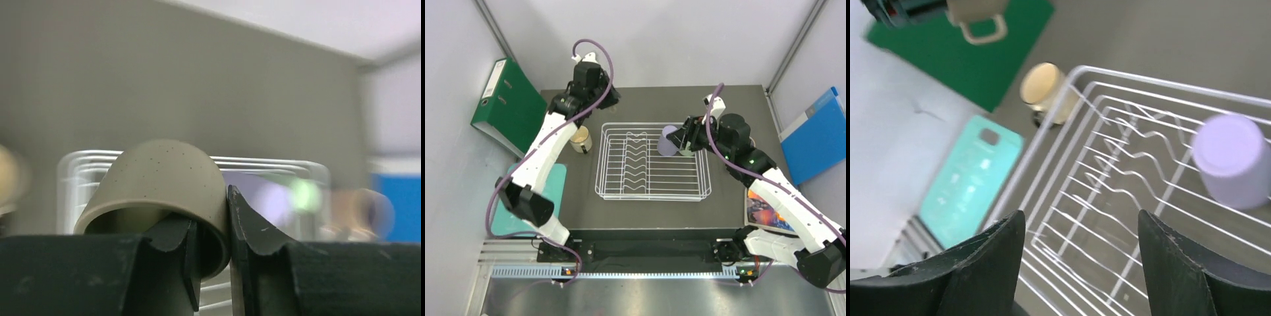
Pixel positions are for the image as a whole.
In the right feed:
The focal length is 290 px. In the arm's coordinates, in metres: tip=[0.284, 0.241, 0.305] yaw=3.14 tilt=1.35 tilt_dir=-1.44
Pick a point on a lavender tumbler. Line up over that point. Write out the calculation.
Lavender tumbler: at (1233, 160)
Spot straight below the gripper: (1194, 275)
Error right in the image ≈ 0.075 m
Error up in the image ≈ 0.076 m
Image right, in the arm's axes = (cos(yaw), sin(yaw)) = (cos(3.14), sin(3.14)) = (-1.000, 0.002)
Image up, in the arm's axes = (-sin(yaw), cos(yaw)) = (-0.002, -1.000)
Move = error right × image right + error up × image up = 0.075 × (-1.000, 0.002) + 0.076 × (-0.002, -1.000) = (-0.075, -0.076) m
Goal = tip + move = (0.284, 0.241) + (-0.075, -0.076) = (0.209, 0.165) m
Distance to move = √((-0.075)² + (-0.076)²) = 0.107 m
Lined up already (within 0.02 m)? 0.107 ≥ 0.02, so no
